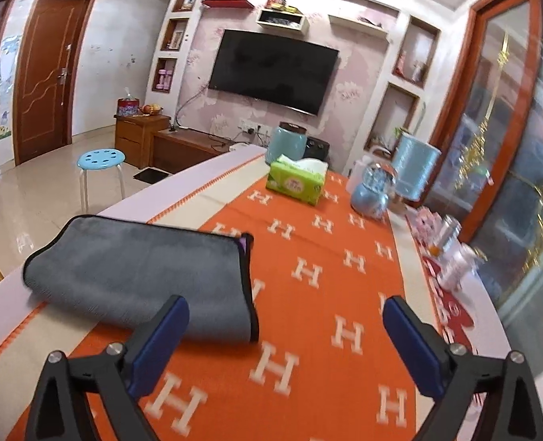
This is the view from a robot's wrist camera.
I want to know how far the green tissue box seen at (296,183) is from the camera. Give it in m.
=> 0.581 m
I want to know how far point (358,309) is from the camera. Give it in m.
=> 0.332 m
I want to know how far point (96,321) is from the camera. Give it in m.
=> 0.202 m
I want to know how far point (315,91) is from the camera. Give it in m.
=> 1.878 m
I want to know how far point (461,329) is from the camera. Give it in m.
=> 0.330 m
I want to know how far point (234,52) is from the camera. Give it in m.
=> 1.894 m
